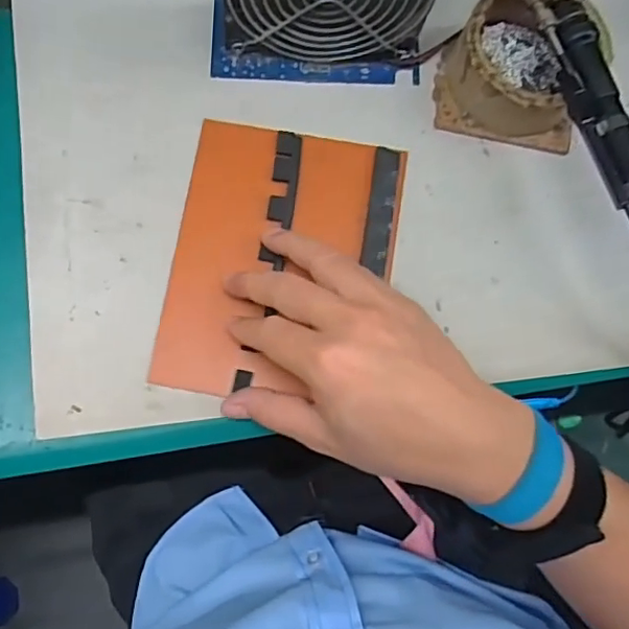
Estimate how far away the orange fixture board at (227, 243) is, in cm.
35.5
